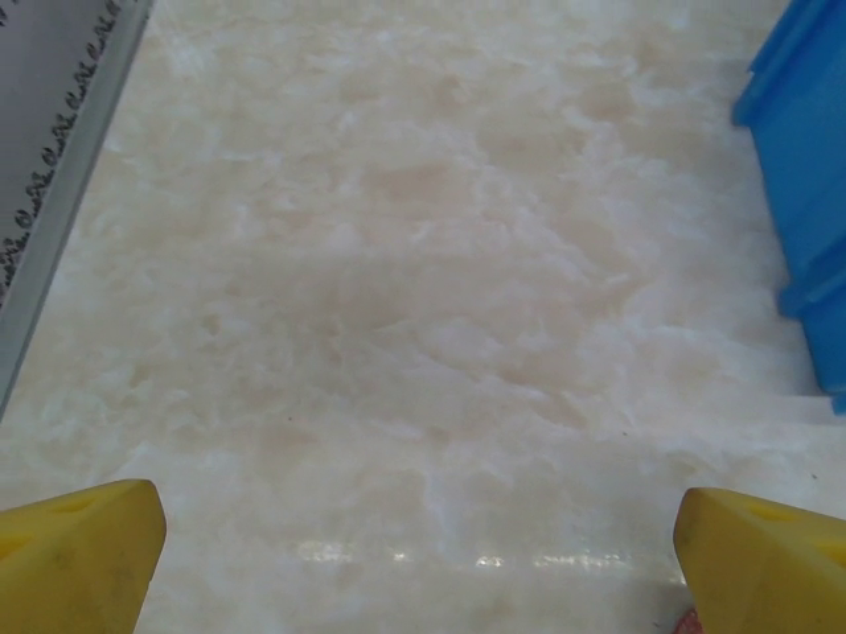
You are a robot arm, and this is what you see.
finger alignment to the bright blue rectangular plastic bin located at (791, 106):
Right 21.2cm, up 5.4cm.
